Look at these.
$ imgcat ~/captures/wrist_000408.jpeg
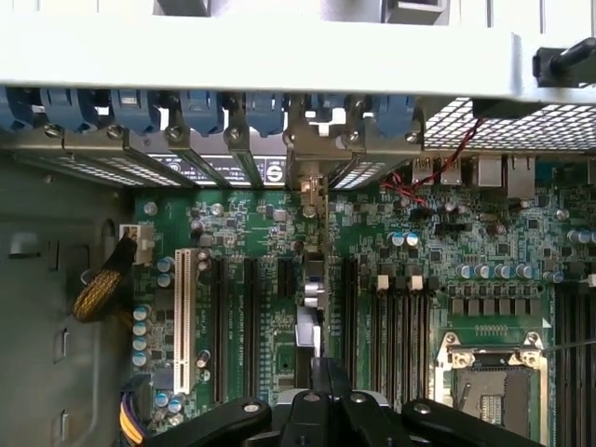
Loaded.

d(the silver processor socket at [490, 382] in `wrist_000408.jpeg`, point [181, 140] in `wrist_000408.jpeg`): 9.4 inches
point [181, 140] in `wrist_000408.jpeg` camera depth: 4.9 inches
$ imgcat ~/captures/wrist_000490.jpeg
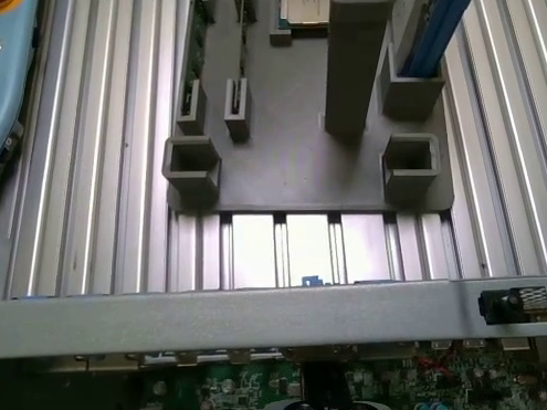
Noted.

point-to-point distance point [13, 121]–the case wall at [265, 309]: 11.6 inches
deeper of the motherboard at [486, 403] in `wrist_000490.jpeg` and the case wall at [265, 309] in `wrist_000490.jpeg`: The motherboard
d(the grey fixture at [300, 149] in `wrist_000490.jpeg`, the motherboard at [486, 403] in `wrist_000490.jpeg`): 8.1 inches
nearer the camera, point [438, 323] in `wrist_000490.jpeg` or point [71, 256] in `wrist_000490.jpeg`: Point [438, 323] in `wrist_000490.jpeg`
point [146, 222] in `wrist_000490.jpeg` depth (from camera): 12.8 inches
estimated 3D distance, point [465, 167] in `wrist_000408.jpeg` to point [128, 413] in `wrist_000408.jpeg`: 9.4 inches
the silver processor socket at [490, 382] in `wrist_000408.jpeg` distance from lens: 9.3 inches
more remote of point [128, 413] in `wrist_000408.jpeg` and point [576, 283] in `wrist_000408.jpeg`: Point [576, 283] in `wrist_000408.jpeg`
